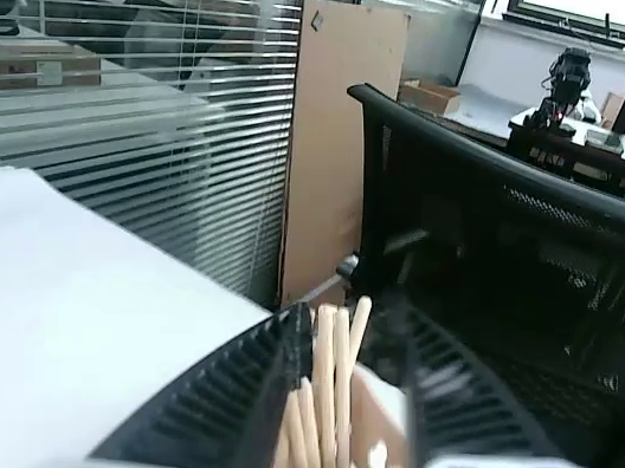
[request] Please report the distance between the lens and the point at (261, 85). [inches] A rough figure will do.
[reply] Roughly 45 inches.
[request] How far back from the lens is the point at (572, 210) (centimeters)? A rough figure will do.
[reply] Somewhere near 46 centimeters.
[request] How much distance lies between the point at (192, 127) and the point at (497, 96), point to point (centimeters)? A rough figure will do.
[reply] roughly 134 centimeters
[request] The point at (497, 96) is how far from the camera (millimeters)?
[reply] It's about 1956 millimeters away.
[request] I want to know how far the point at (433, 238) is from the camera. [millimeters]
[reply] Roughly 667 millimeters.
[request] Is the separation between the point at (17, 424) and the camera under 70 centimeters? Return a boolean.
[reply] true
